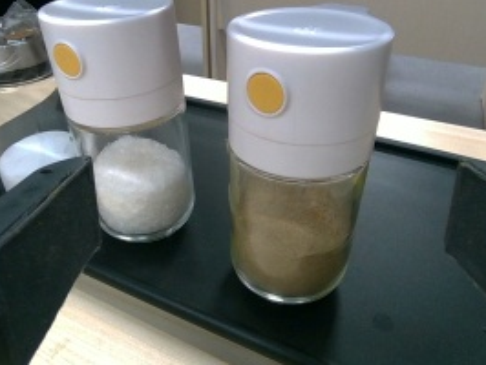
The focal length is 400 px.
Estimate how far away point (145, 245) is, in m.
0.230
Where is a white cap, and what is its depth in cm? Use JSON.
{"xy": [307, 52], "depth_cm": 12.3}
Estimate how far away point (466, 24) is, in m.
1.331
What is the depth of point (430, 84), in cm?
208.2
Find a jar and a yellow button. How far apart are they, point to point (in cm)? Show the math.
Jar: pixel (108, 28), depth ≈ 15.7 cm
Yellow button: pixel (265, 93), depth ≈ 13.2 cm
Difference in the image plane ≈ 6.7 cm
Depth difference = 15.7 - 13.2 = 2.5 cm
Total distance = sqrt(difference in the image plane^2 + depth difference^2) = sqrt(6.7^2 + 2.5^2) = 7.2 cm
